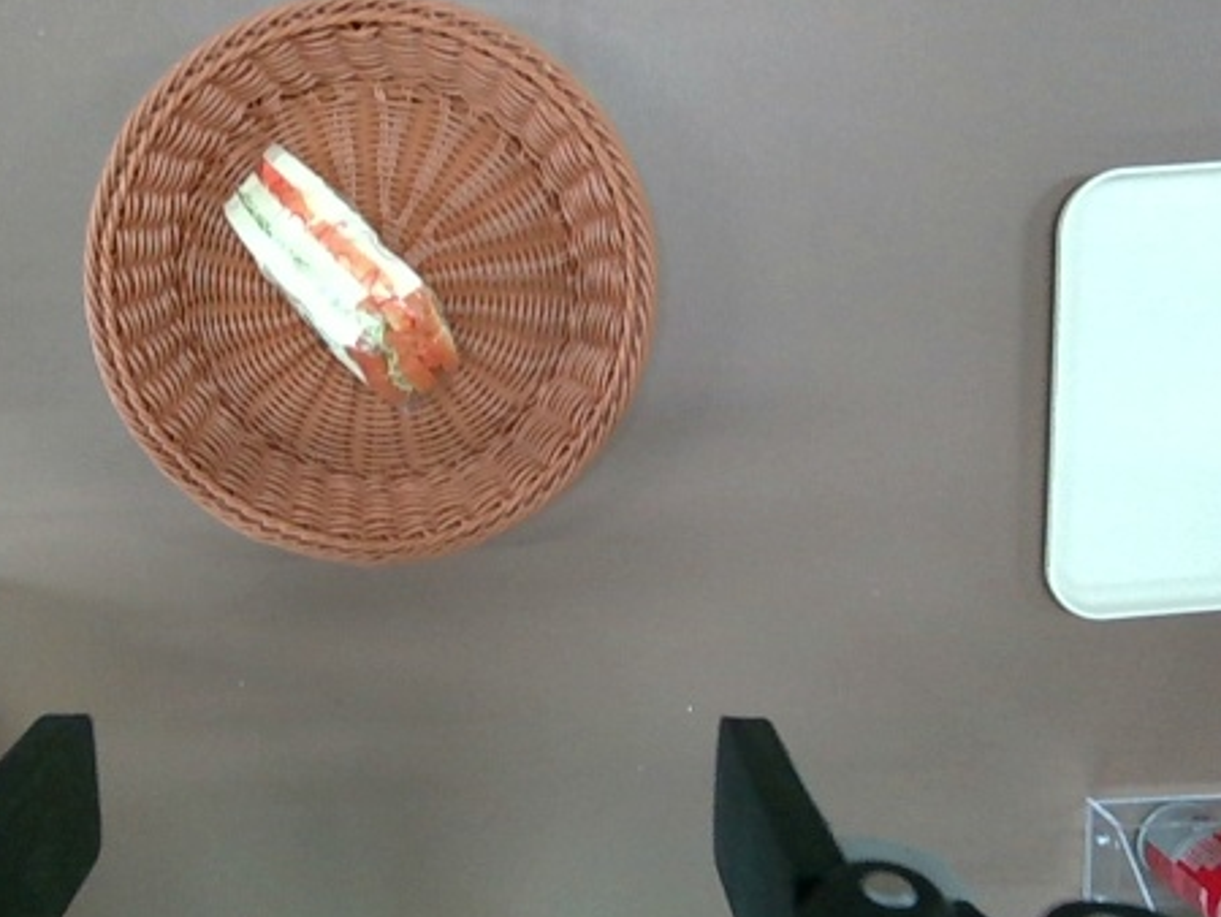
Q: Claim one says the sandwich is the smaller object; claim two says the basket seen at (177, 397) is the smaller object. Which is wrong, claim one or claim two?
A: claim two
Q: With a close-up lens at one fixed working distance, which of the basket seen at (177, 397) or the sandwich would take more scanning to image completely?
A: the basket
